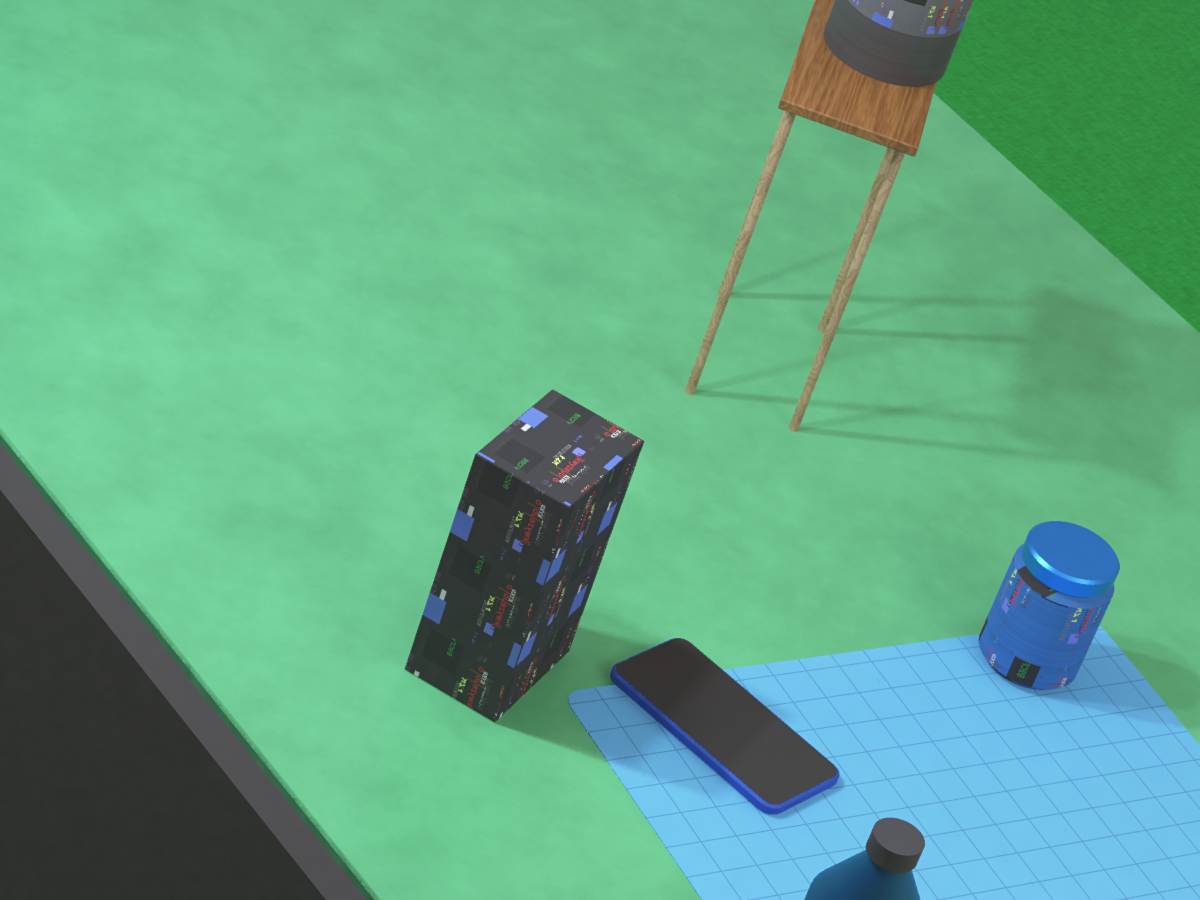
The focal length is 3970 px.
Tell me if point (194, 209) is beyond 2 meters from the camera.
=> yes
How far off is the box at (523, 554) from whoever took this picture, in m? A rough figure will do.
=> 2.4
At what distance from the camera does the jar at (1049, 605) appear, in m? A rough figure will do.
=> 2.6
